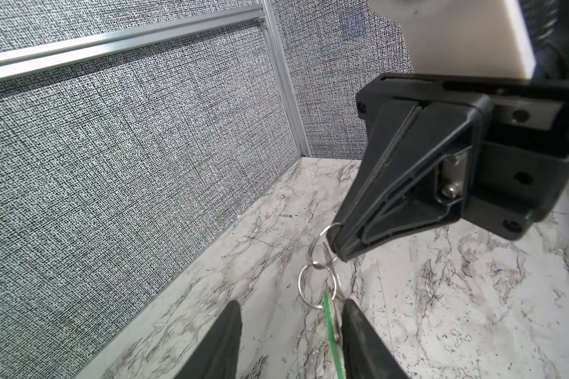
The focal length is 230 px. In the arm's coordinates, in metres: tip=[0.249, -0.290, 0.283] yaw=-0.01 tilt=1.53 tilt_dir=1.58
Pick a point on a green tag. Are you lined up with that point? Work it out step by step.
Green tag: at (329, 320)
Where the gripper would land, going straight down: below the image
Gap right in the image ≈ 0.018 m
Gap up in the image ≈ -0.011 m, after correcting for the viewing angle (in raw pixels, the point is above the landing spot)
Image right, in the arm's axes = (cos(yaw), sin(yaw)) = (cos(-0.01), sin(-0.01)) = (1.000, -0.010)
Image up, in the arm's axes = (-sin(yaw), cos(yaw)) = (0.010, 1.000)
Move = gap right × image right + gap up × image up = 0.018 × (1.000, -0.010) + (-0.011) × (0.010, 1.000) = (0.018, -0.011) m
Target = tip + move = (0.249, -0.290) + (0.018, -0.011) = (0.267, -0.301) m
Length of the move = √(0.018² + (-0.011)²) = 0.021 m
Lined up (within 0.02 m)? 0.021 ≥ 0.02, so no
